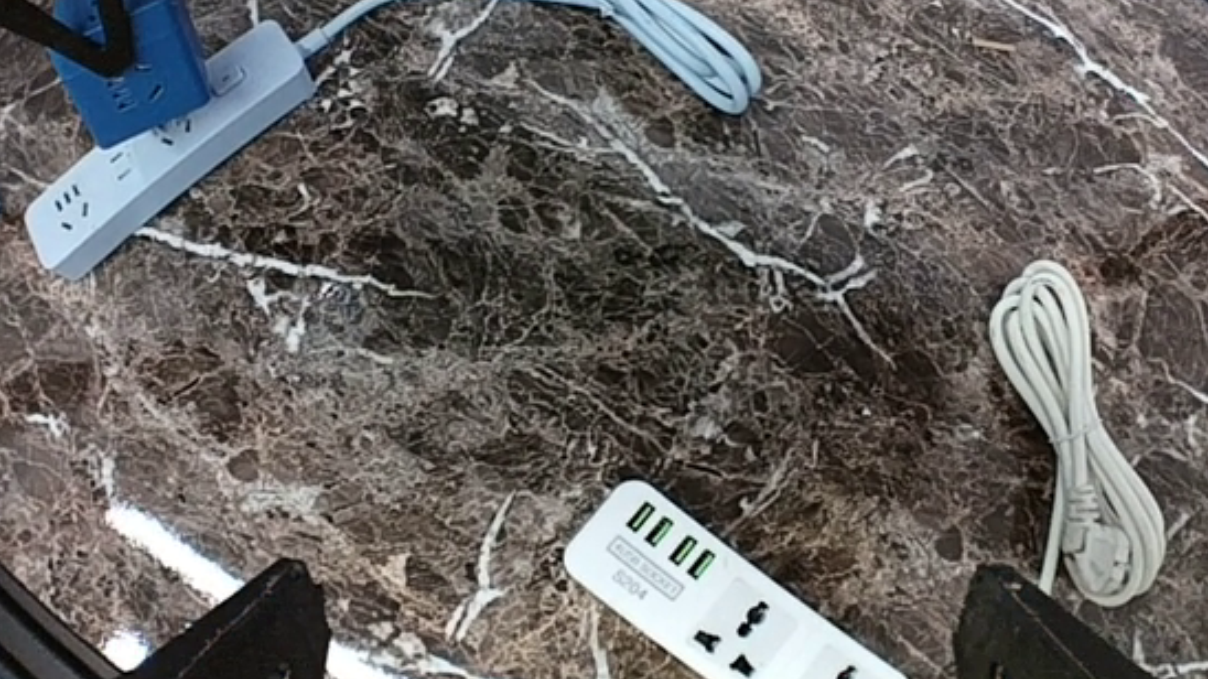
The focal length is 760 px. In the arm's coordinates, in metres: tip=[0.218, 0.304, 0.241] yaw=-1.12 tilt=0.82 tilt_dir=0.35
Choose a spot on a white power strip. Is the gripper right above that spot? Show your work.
White power strip: pixel (646, 561)
Going straight down, the gripper lands at: (593, 547)
Error right in the image ≈ 0.021 m
Error up in the image ≈ -0.006 m
Image right, in the arm's axes = (cos(yaw), sin(yaw)) = (cos(-1.12), sin(-1.12)) = (0.436, -0.900)
Image up, in the arm's axes = (-sin(yaw), cos(yaw)) = (0.900, 0.436)
Move = error right × image right + error up × image up = 0.021 × (0.436, -0.900) + (-0.006) × (0.900, 0.436) = (0.004, -0.022) m
Goal = tip + move = (0.218, 0.304) + (0.004, -0.022) = (0.222, 0.282) m
Distance to move = √(0.004² + (-0.022)²) = 0.022 m
Lined up (within 0.02 m)? 0.022 ≥ 0.02, so no
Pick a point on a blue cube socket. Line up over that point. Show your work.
Blue cube socket: pixel (162, 89)
Going straight down, the gripper lands at: (593, 547)
Error right in the image ≈ -0.195 m
Error up in the image ≈ 0.175 m
Image right, in the arm's axes = (cos(yaw), sin(yaw)) = (cos(-1.12), sin(-1.12)) = (0.436, -0.900)
Image up, in the arm's axes = (-sin(yaw), cos(yaw)) = (0.900, 0.436)
Move = error right × image right + error up × image up = -0.195 × (0.436, -0.900) + 0.175 × (0.900, 0.436) = (0.072, 0.252) m
Goal = tip + move = (0.218, 0.304) + (0.072, 0.252) = (0.290, 0.556) m
Distance to move = √(0.072² + 0.252²) = 0.262 m
Lined up before the move (within 0.02 m)? 0.262 ≥ 0.02, so no
